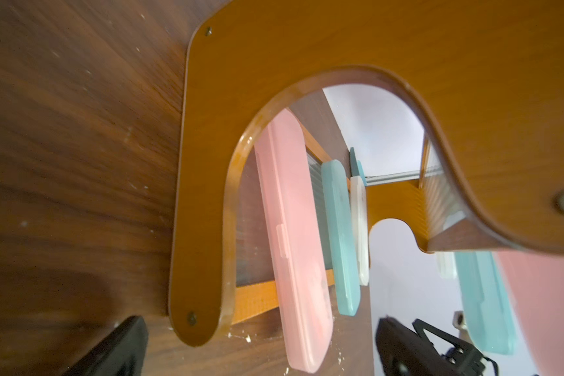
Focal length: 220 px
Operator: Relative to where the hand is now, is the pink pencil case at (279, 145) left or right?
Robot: right
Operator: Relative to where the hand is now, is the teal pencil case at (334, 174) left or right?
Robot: right
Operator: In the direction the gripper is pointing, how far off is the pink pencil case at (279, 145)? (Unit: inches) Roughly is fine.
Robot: 5
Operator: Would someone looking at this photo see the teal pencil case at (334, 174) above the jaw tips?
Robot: yes
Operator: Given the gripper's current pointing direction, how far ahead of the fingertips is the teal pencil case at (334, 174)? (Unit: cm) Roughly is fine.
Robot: 26
